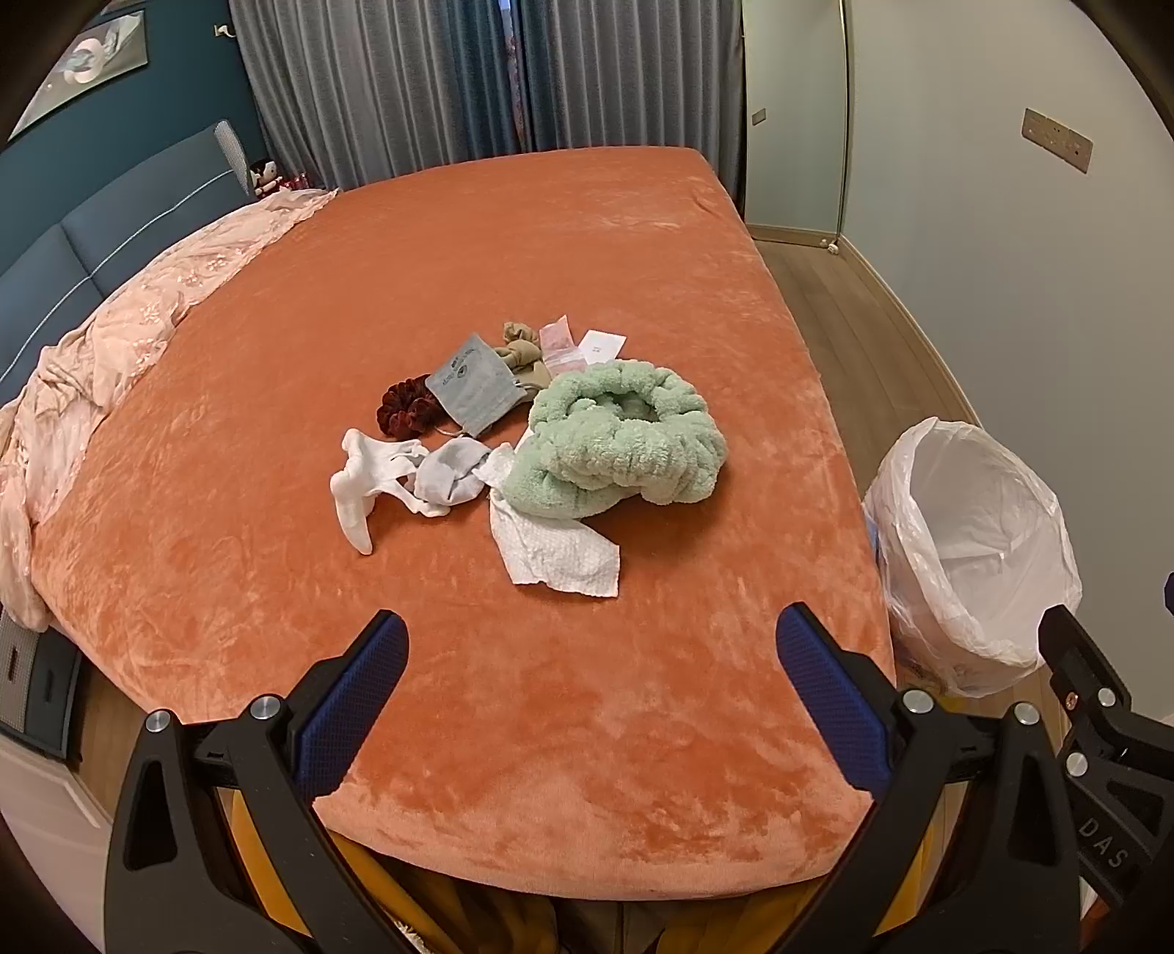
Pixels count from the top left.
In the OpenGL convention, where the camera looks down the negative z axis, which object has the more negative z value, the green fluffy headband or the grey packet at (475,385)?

the grey packet

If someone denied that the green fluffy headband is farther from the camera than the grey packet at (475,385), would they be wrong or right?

right

